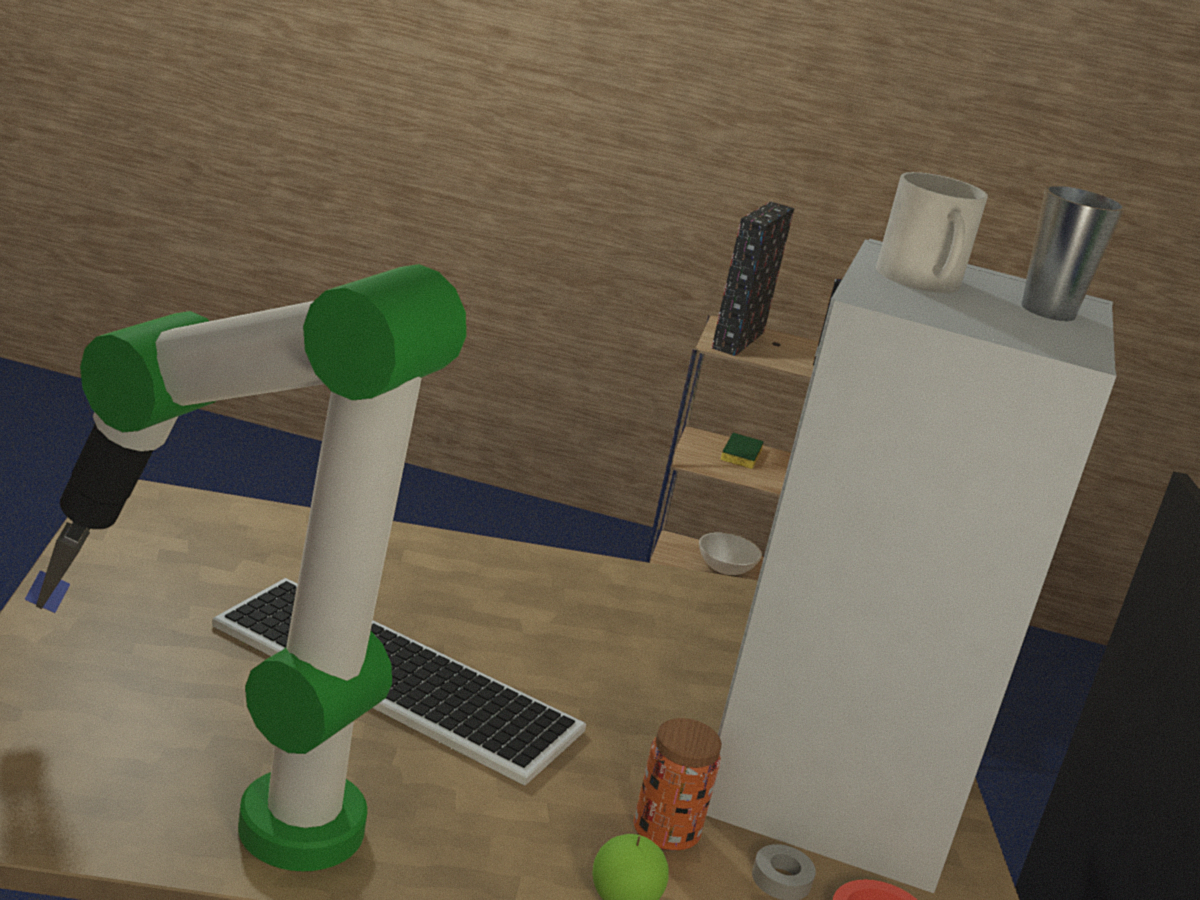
> Measure the mug located at x=931, y=232 to the jar located at x=678, y=784, straight line. (in m) No need to be exact.
0.6 m
> Would the cup located at x=1068, y=250 make it through a 0.1 m-wide passage?
Yes
